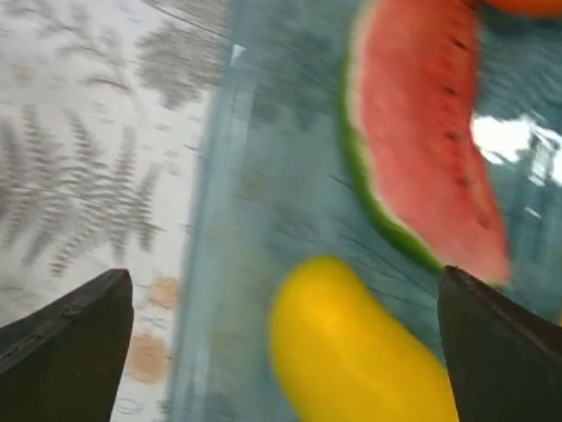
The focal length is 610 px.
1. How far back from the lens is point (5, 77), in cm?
37.3 cm
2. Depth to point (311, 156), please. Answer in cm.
30.9 cm
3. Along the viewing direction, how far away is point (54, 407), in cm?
10.3 cm
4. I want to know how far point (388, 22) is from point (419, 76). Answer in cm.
2.6 cm
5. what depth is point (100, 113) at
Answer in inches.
13.8 in
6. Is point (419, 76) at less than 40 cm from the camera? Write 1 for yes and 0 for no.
1
